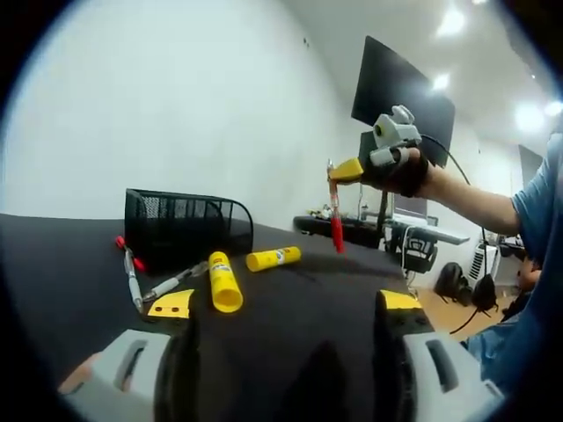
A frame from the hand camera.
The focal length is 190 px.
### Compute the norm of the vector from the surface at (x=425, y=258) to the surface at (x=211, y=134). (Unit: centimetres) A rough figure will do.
About 187 cm

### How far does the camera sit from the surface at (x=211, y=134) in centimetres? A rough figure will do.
About 67 cm

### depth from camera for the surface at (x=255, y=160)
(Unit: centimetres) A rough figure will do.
About 93 cm

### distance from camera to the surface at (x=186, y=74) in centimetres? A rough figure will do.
About 48 cm

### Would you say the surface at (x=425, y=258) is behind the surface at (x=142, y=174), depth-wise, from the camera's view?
Yes

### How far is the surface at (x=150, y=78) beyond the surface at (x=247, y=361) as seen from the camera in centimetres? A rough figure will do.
About 26 cm

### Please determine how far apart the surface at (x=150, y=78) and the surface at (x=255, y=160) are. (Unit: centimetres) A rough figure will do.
About 65 cm

